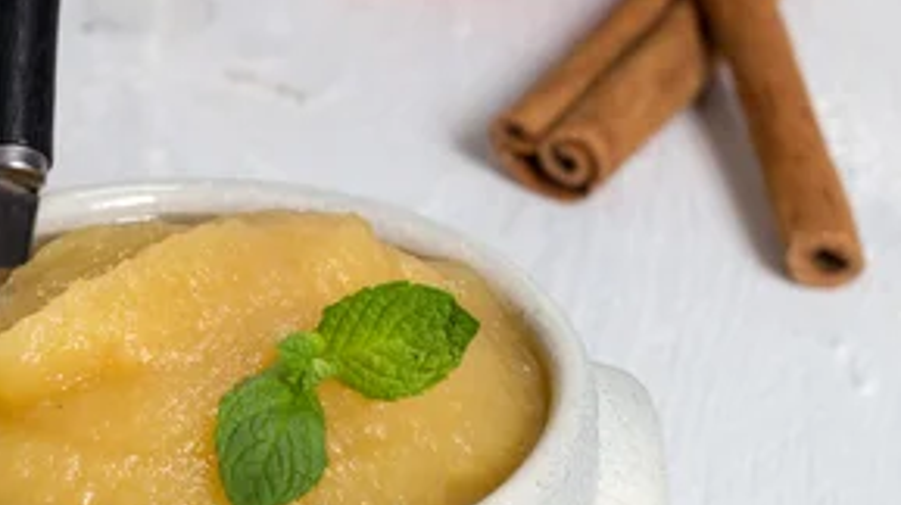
From this vantage point, how far off is the cinnamon stick at (x=768, y=85)?
[A] 768mm
[B] 1591mm
[C] 2290mm
[D] 1105mm
A
